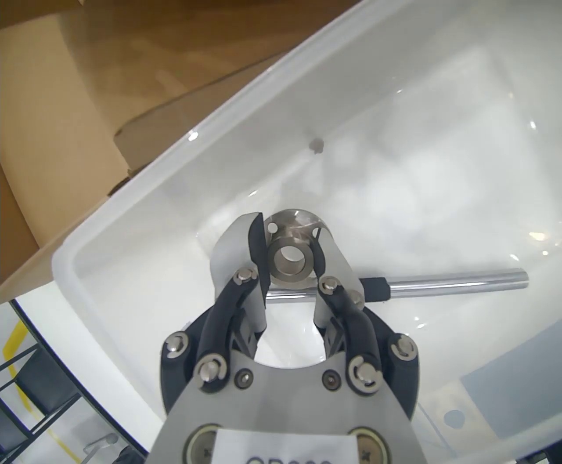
lens-to-spot at pixel (82,170) distance (cm) = 19
lens-to-rod near (456,281) distance (cm) = 16
lens-to-spot at pixel (186,421) distance (cm) = 5
lens-to-spot at pixel (223,372) distance (cm) = 6
